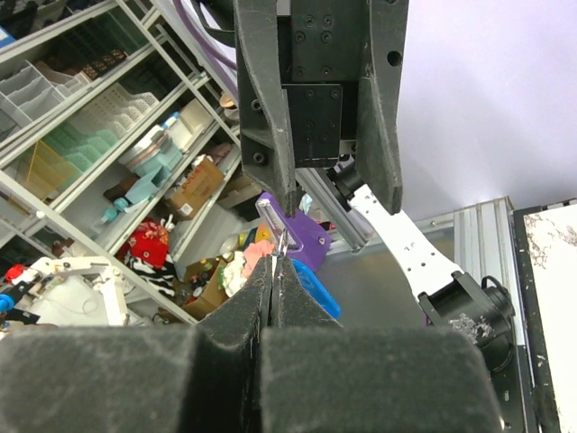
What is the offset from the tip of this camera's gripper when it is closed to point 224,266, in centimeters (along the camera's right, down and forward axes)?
(-40.1, 27.7, 203.8)

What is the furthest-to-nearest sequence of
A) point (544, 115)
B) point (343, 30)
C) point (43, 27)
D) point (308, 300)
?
point (43, 27), point (544, 115), point (343, 30), point (308, 300)

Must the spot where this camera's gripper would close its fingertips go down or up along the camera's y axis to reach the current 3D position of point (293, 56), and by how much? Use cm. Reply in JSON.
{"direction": "up", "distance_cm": 10.9}

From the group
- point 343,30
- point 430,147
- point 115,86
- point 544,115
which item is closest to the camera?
point 343,30

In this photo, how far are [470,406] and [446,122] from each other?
0.612 metres

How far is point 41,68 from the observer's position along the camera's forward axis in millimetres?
1894

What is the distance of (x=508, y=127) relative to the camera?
0.542m

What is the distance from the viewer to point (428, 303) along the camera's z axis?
40.4 cm

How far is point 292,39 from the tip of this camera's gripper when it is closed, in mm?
124

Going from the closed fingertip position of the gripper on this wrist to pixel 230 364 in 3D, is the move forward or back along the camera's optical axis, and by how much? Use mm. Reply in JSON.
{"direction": "back", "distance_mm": 104}

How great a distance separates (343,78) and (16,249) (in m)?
2.365

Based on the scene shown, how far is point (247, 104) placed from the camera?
194 millimetres

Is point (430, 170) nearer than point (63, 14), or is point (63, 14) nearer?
point (430, 170)

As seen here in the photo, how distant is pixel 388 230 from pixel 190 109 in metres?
2.317

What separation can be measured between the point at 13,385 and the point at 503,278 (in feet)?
2.020

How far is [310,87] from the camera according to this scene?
0.202 meters

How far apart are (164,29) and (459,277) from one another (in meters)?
2.669

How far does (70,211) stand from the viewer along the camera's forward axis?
6.691 feet

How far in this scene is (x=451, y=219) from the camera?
2.230 ft

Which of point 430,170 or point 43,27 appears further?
point 43,27

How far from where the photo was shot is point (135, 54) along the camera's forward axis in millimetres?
2260

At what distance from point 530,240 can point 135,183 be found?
2065mm

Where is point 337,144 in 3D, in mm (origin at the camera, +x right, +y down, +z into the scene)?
(29, -45, 217)

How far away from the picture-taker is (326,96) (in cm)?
20.4

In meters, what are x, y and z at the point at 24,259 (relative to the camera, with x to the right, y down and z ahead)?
(-1.504, 0.231, 1.976)

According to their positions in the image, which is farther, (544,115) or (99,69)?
(99,69)

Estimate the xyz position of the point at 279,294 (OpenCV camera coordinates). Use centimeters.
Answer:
(-0.3, 2.2, 10.3)
